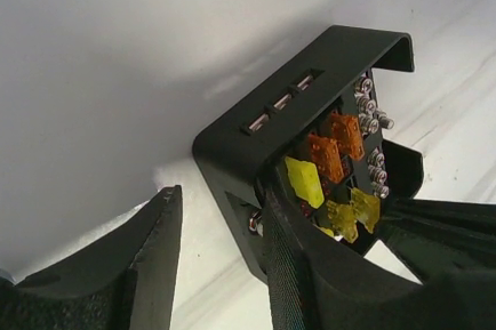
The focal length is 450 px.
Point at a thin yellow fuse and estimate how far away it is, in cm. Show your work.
Location: (302, 170)
Endpoints: (299, 161), (311, 206)
Size in the image = sqrt((311 - 299)^2 + (206 - 161)^2) = 47 px
Actual size ≈ 1.6 cm
Depth = focal length * actual size / size in the image = 450 * 1.6 / 47 = 15.3 cm
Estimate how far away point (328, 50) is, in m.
0.17
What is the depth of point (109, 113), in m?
0.13
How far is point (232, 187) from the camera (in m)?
0.14
